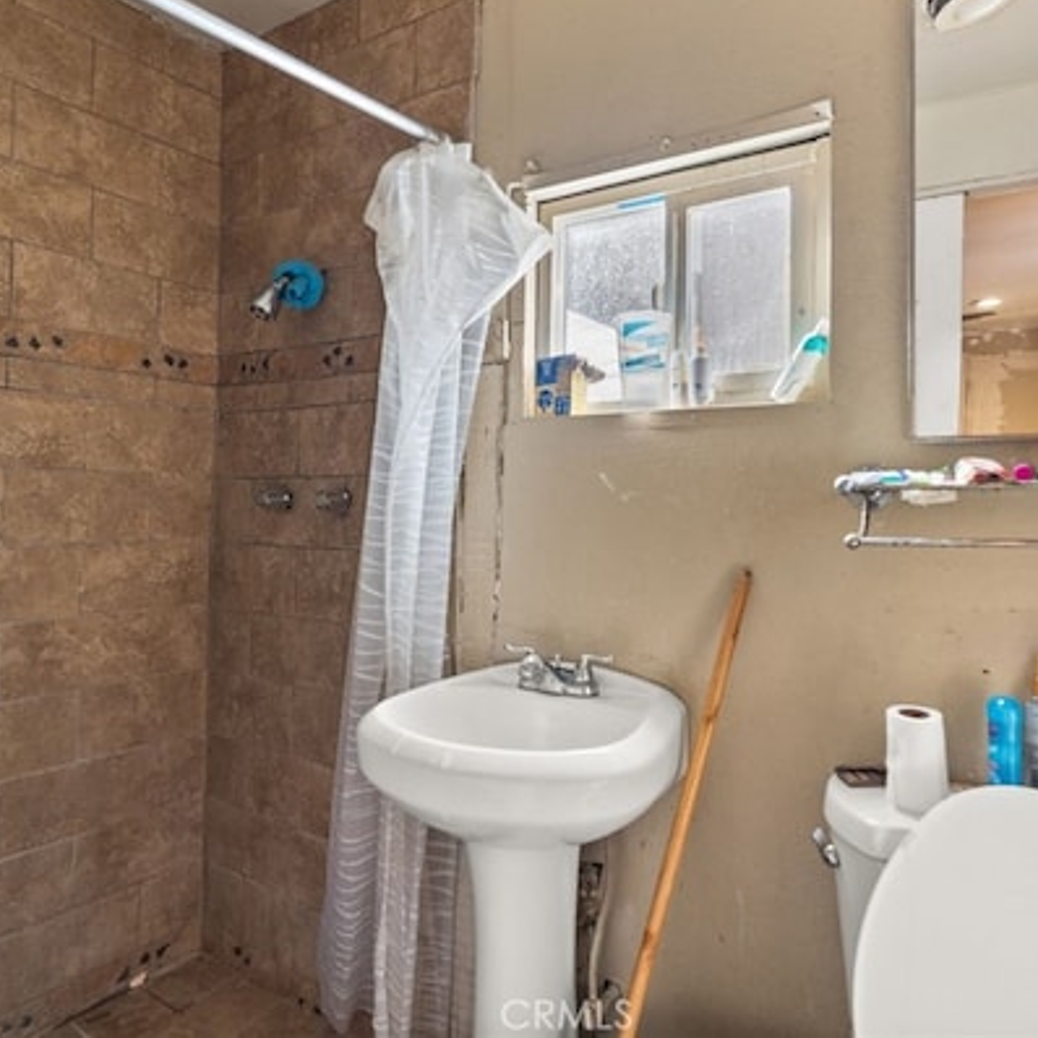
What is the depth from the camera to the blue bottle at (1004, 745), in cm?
116.2
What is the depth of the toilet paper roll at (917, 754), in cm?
114.0
